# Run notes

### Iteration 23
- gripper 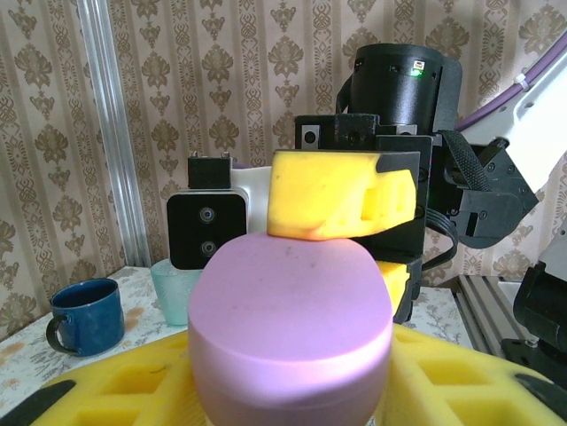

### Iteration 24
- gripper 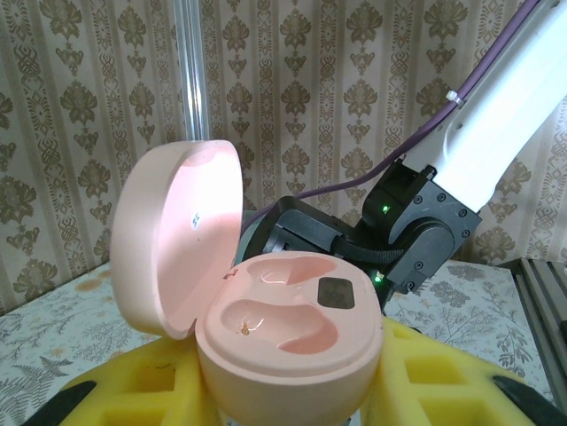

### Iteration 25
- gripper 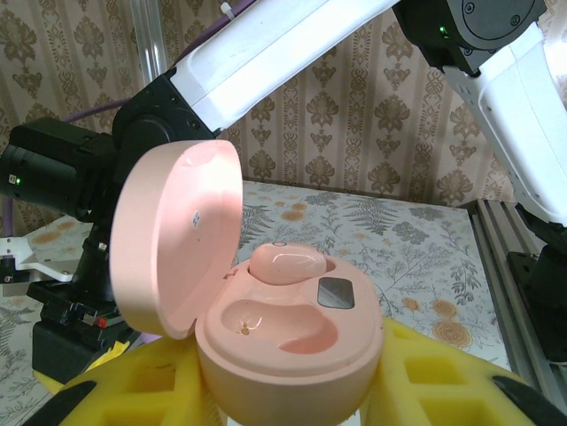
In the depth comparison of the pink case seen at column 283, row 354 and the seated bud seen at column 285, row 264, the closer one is the pink case.
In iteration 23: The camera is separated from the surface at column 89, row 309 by 472 millimetres.
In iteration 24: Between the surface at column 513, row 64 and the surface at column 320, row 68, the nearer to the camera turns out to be the surface at column 513, row 64.
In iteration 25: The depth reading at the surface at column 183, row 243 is 73 millimetres.
